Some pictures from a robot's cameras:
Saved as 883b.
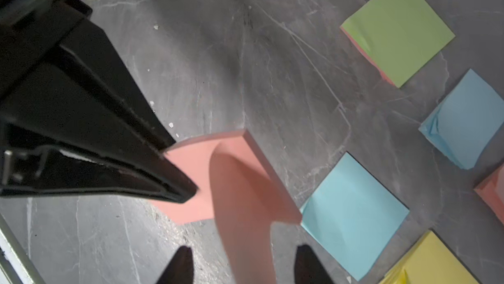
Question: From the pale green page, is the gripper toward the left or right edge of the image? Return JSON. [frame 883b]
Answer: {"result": "left"}

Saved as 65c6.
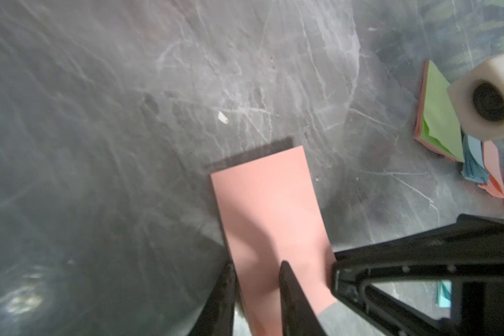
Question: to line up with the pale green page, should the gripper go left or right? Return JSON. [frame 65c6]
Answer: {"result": "right"}

